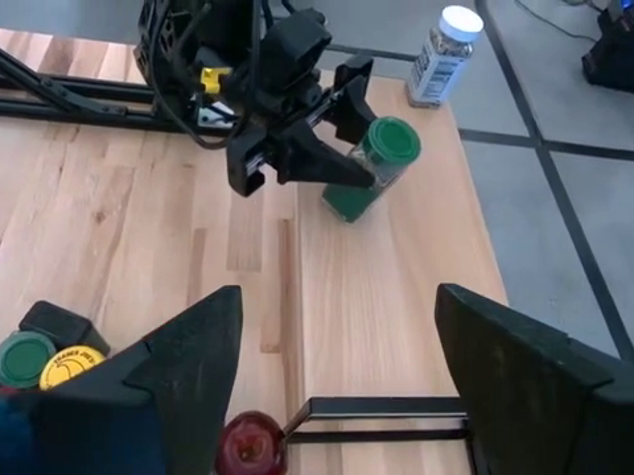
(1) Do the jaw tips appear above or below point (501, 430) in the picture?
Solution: Above.
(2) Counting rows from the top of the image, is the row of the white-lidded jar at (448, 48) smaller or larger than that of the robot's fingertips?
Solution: Smaller.
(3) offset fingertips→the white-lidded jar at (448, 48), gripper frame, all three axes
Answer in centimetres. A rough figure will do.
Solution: 15 cm right, 8 cm up, 41 cm forward.
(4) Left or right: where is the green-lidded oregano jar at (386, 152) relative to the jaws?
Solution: Right.
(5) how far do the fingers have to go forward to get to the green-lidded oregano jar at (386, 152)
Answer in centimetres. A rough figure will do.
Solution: Around 24 cm.
